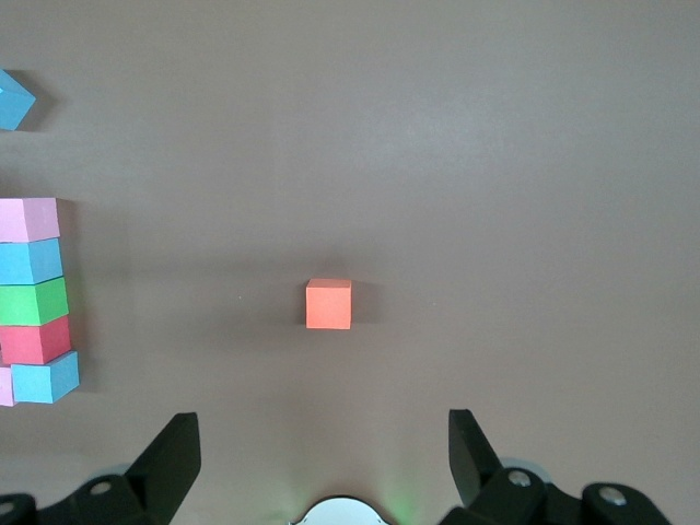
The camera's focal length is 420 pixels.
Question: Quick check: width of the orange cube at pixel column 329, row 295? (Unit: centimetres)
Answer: 6.1 cm

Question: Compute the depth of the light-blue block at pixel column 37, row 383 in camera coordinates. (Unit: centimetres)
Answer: 62.8 cm

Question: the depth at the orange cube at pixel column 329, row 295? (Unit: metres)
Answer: 0.589 m

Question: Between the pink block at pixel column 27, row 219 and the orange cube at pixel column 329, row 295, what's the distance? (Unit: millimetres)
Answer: 434 mm

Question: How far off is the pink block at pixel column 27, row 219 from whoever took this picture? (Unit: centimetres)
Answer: 58.4 cm

